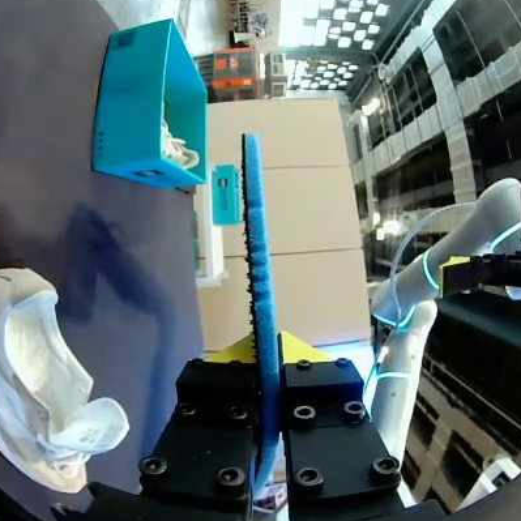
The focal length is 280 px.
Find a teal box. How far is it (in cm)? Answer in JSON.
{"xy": [225, 175], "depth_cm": 180.2}
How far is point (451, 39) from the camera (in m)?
3.807
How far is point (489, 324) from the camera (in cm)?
349.2
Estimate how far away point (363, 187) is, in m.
7.487
